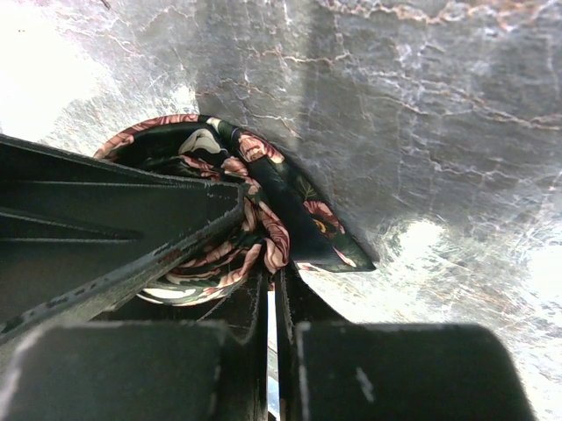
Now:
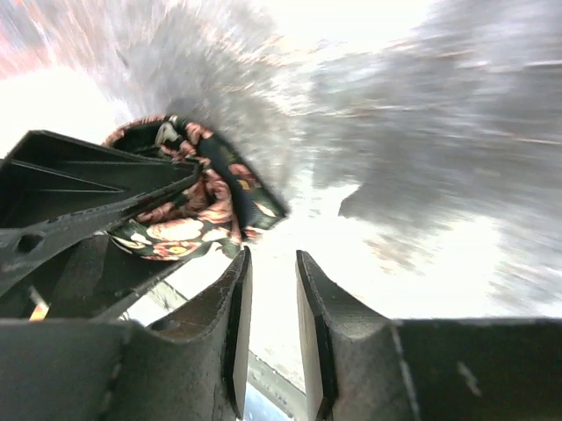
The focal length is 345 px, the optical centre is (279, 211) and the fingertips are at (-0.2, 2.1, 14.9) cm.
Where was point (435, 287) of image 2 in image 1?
out of view
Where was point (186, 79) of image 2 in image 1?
[216, 34]
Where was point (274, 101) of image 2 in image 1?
[391, 86]
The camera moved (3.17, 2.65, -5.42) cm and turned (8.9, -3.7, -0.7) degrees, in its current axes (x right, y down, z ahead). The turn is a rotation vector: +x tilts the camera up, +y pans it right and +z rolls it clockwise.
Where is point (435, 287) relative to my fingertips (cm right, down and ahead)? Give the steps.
In image 1: out of view, so can't triangulate
Depth by eye ≈ 13.7 cm
Right of the camera = (x − centre x) × depth ÷ focal length = (435 − 279) × 13.7 ÷ 345 = 6.2 cm
Down from the camera = (y − centre y) × depth ÷ focal length = (287 − 211) × 13.7 ÷ 345 = 3.0 cm
Offset = (right, down, depth) − fingertips = (6.2, 3.0, 13.7) − (-0.2, 2.1, 14.9) = (6.4, 0.9, -1.2) cm
If I closed now, would that point be between the fingertips? no
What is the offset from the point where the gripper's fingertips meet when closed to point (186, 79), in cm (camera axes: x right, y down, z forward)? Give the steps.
In image 1: (216, 34)
Lens distortion: small
With the camera's turn undone = (216, 34) rotated by (-8.9, 3.7, 0.7) degrees = (244, 98)
Parallax in x = 244 − 186 = 58 px
Pixels from centre = 244 − 279 = -35 px
Depth = (focal length × move right − pixels from centre × move ahead) ÷ parallax = (345 × 3.17 − (-35) × (-5.42)) ÷ 58 = (1093.65 − 189.7) ÷ 58 = 903.95 ÷ 58 = 15.6 cm
Right of the camera = (x − centre x) × depth ÷ focal length = (186 − 279) × 15.6 ÷ 345 = -4.2 cm
Down from the camera = (y − centre y) × depth ÷ focal length = (79 − 211) × 15.6 ÷ 345 = -6.0 cm
Offset = (right, down, depth) − fingertips = (-4.2, -6.0, 15.6) − (-0.2, 2.1, 14.9) = (-4.0, -8.1, 0.7) cm
If I closed now, would that point be between the fingertips? no
